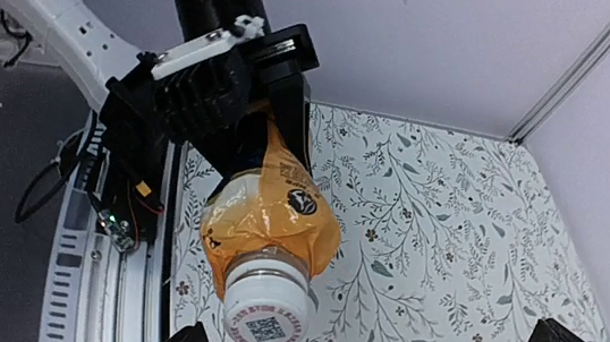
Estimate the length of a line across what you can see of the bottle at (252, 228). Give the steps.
Actual size ≈ 5.6 cm
Endpoints: (203, 209), (331, 258)
Size in the image = sqrt((331 - 203)^2 + (258 - 209)^2) = 137 px
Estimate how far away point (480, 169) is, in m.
0.704
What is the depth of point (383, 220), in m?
0.533
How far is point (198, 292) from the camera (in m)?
0.364
